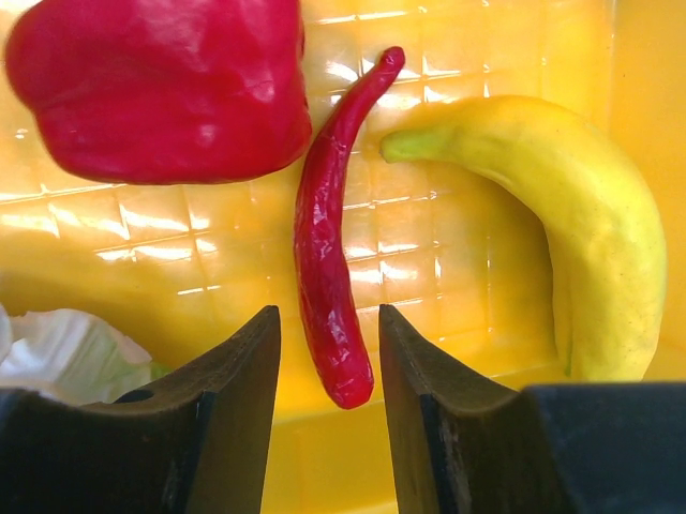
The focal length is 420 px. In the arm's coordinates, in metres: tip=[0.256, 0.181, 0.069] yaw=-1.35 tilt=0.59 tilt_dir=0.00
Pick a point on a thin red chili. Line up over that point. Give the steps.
Thin red chili: pixel (327, 269)
Where the gripper would land: (321, 289)
Gap right in the picture ≈ 0.003 m
Gap up in the picture ≈ 0.009 m
Picture right, in the arm's axes = (cos(yaw), sin(yaw)) = (cos(-1.35), sin(-1.35)) = (0.219, -0.976)
Picture up, in the arm's axes = (-sin(yaw), cos(yaw)) = (0.976, 0.219)
Move = gap right * picture right + gap up * picture up = 0.003 * (0.219, -0.976) + 0.009 * (0.976, 0.219) = (0.009, -0.001) m
Goal = tip + move = (0.256, 0.181) + (0.009, -0.001) = (0.265, 0.180) m
Distance to move = sqrt(0.009^2 + (-0.001)^2) = 0.009 m
Lined up before moving (within 0.02 m)? 0.009 < 0.02, so yes
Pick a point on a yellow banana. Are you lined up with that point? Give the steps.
Yellow banana: pixel (584, 214)
Where the gripper would land: (321, 289)
Gap right in the picture ≈ 0.085 m
Gap up in the picture ≈ 0.035 m
Picture right, in the arm's axes = (cos(yaw), sin(yaw)) = (cos(-1.35), sin(-1.35)) = (0.219, -0.976)
Picture up, in the arm's axes = (-sin(yaw), cos(yaw)) = (0.976, 0.219)
Move = gap right * picture right + gap up * picture up = 0.085 * (0.219, -0.976) + 0.035 * (0.976, 0.219) = (0.053, -0.075) m
Goal = tip + move = (0.256, 0.181) + (0.053, -0.075) = (0.309, 0.106) m
Distance to move = sqrt(0.053^2 + (-0.075)^2) = 0.092 m
Lined up (within 0.02 m)? 0.092 >= 0.02, so no
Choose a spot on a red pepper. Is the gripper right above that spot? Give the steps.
Red pepper: pixel (162, 87)
Where the gripper would land: (321, 289)
Gap right in the picture ≈ -0.044 m
Gap up in the picture ≈ 0.074 m
Picture right, in the arm's axes = (cos(yaw), sin(yaw)) = (cos(-1.35), sin(-1.35)) = (0.219, -0.976)
Picture up, in the arm's axes = (-sin(yaw), cos(yaw)) = (0.976, 0.219)
Move = gap right * picture right + gap up * picture up = -0.044 * (0.219, -0.976) + 0.074 * (0.976, 0.219) = (0.063, 0.059) m
Goal = tip + move = (0.256, 0.181) + (0.063, 0.059) = (0.319, 0.240) m
Distance to move = sqrt(0.063^2 + 0.059^2) = 0.086 m
Lined up (within 0.02 m)? 0.086 >= 0.02, so no
